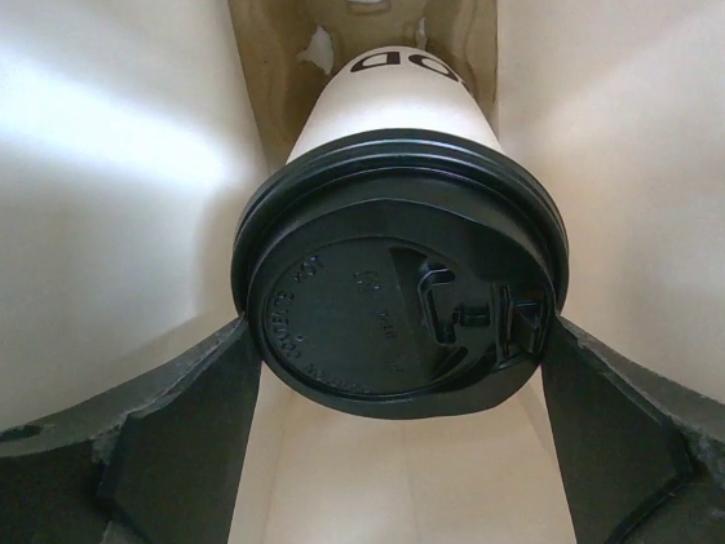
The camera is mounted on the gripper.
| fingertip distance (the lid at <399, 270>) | 3.0 centimeters |
